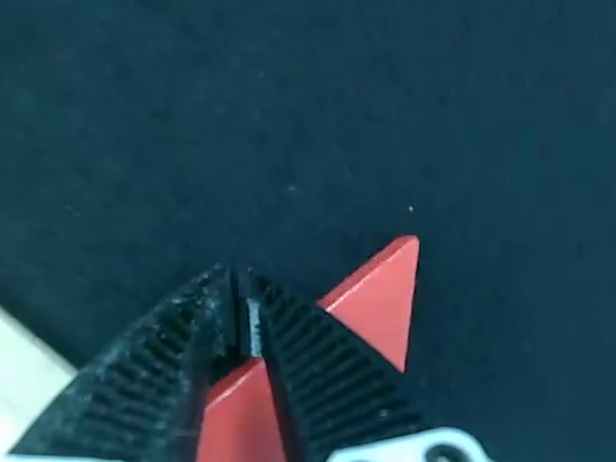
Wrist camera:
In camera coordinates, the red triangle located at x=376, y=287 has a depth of 13.9 cm.
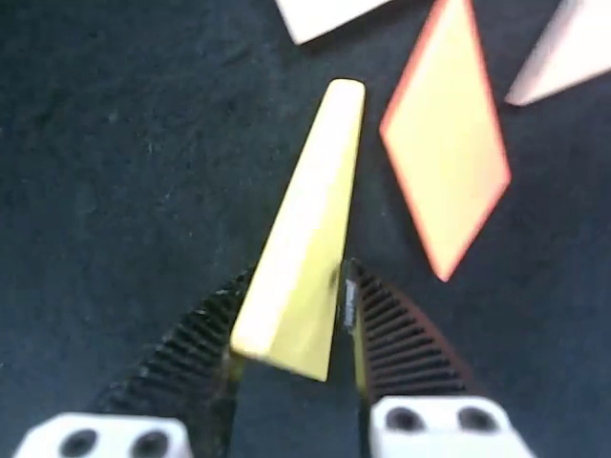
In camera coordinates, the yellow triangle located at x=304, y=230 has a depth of 10.2 cm.
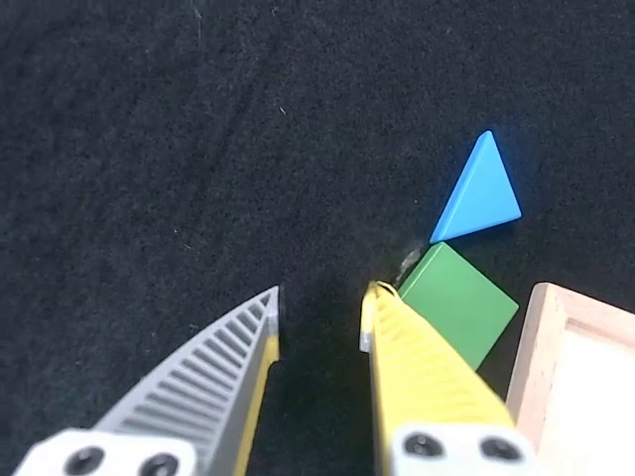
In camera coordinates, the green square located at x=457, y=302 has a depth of 14.8 cm.
